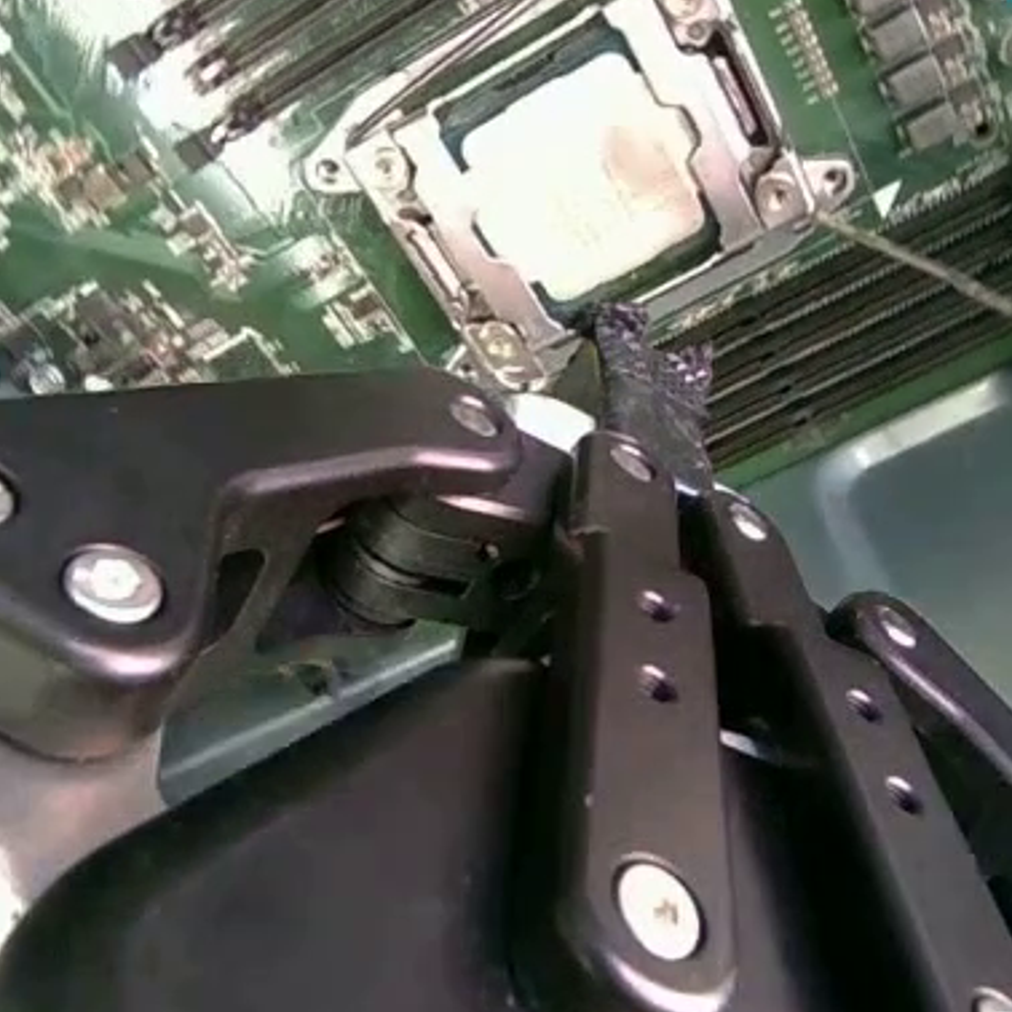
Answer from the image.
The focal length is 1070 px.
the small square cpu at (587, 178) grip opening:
4.7 centimetres
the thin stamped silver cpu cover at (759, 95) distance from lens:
21.4 centimetres
